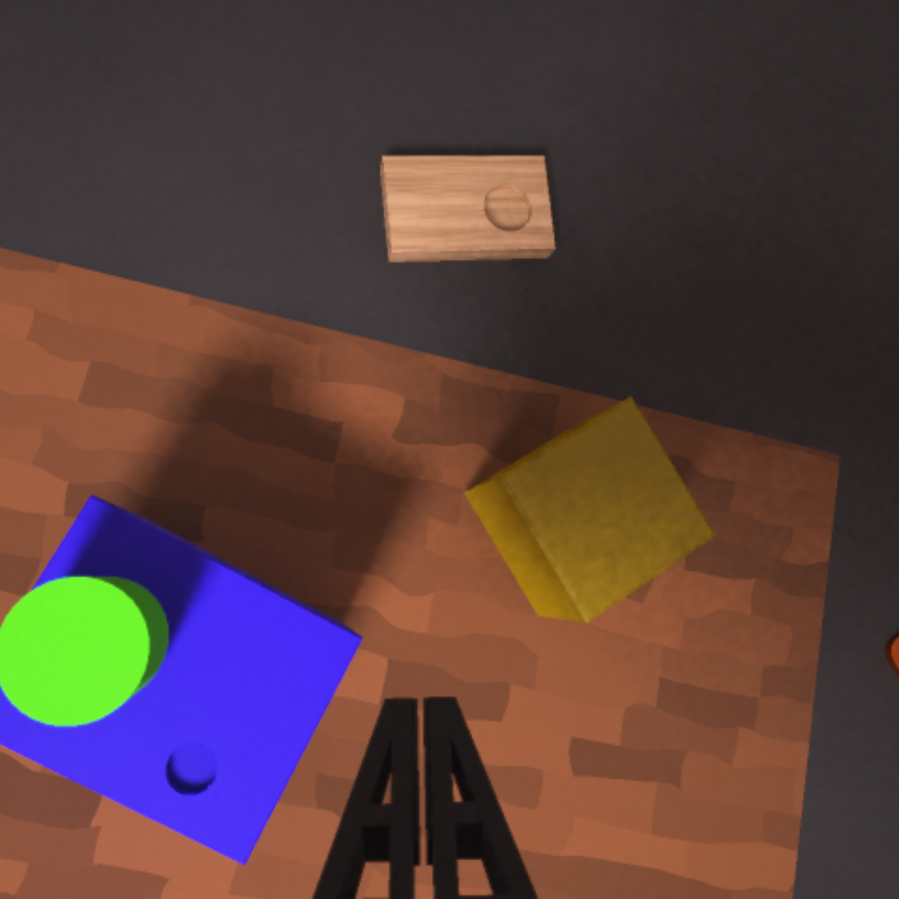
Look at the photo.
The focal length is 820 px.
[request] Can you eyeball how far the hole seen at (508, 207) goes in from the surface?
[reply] 0.5 centimetres.
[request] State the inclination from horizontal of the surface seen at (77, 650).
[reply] 0°.
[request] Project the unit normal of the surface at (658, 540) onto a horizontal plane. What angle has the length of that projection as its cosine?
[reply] 90°.
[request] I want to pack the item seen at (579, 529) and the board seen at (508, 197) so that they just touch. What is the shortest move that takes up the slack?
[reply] 6.5 centimetres.
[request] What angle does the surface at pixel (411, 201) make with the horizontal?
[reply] 0°.
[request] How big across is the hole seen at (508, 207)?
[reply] 1.8 centimetres.
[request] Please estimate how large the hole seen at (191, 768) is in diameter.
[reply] 1.2 centimetres.
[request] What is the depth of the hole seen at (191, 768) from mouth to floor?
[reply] 0.3 centimetres.
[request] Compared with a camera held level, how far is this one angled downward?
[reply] 76°.
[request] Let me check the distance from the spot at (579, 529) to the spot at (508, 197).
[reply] 13.5 centimetres.
